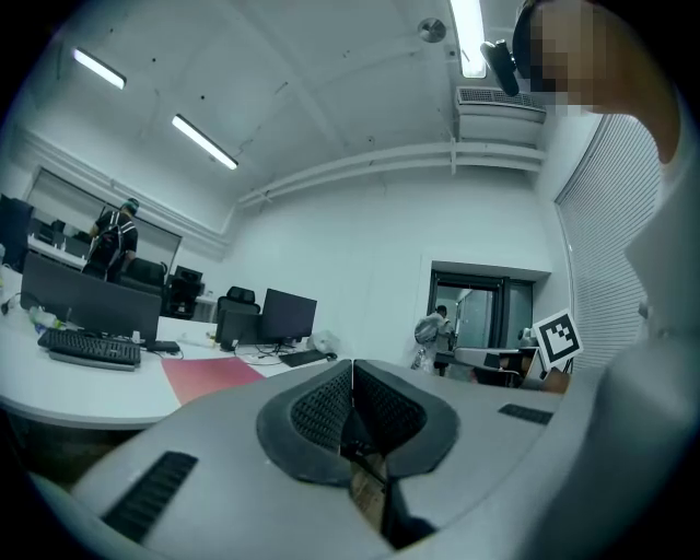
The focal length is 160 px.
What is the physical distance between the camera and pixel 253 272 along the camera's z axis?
2.588 metres

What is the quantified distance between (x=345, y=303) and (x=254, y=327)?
0.922m

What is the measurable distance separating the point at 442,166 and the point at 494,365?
237.2 centimetres

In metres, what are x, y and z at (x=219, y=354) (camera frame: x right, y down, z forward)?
(-0.784, 0.447, 0.778)

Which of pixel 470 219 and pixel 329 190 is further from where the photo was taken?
pixel 329 190

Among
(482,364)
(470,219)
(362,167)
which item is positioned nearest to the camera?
(482,364)

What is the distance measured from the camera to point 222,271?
3.144 m

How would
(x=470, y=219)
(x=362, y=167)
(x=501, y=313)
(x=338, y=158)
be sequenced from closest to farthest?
(x=501, y=313) < (x=470, y=219) < (x=362, y=167) < (x=338, y=158)

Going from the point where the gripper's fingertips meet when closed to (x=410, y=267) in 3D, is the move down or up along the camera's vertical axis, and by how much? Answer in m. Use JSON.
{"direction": "up", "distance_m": 0.176}

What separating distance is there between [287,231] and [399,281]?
193.1 centimetres

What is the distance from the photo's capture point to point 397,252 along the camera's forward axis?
1648mm

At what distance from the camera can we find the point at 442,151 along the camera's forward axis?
1.258 m

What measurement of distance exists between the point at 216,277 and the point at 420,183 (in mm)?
4278

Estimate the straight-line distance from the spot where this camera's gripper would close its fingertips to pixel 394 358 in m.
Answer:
1.482

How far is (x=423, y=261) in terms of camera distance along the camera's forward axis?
4.842 ft

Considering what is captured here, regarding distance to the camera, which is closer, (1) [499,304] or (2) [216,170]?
(1) [499,304]

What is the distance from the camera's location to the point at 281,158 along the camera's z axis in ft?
7.641

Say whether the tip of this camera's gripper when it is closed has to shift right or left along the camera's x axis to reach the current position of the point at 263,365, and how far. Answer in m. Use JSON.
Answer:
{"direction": "left", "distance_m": 0.533}

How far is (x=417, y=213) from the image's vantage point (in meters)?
1.666

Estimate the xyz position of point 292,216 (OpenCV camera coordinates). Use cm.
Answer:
(-97.0, -106.4, 255.1)

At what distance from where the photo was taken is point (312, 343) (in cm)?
143.8

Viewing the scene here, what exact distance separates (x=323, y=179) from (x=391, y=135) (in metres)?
1.095

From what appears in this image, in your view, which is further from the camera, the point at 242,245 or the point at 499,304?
the point at 242,245

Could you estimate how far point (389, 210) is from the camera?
1819 mm

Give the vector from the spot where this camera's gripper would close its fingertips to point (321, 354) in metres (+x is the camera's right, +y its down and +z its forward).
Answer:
(-0.263, 0.585, 1.208)

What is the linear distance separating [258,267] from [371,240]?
1942 millimetres

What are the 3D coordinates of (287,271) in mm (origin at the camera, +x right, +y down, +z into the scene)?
(-902, -116, 2234)
